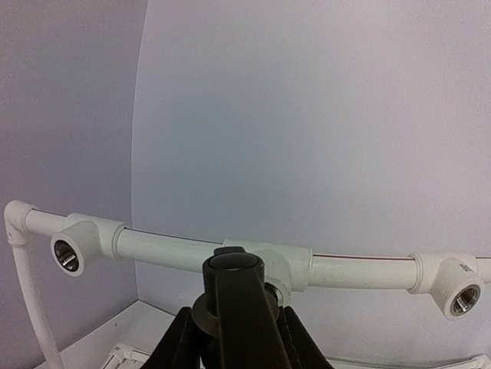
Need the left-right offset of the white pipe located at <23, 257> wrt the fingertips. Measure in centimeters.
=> 24.9 cm left
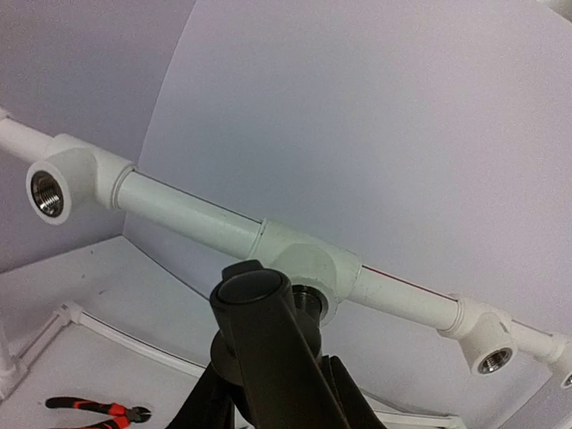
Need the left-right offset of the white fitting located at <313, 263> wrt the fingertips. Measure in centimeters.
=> 1.8 cm right
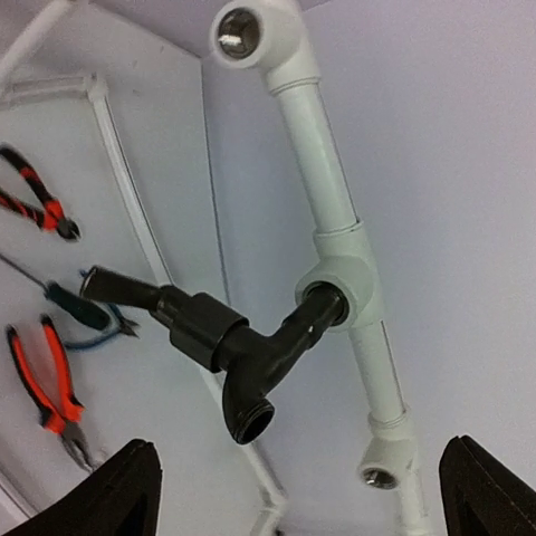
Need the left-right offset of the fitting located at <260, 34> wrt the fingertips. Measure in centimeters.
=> 1.9 cm left
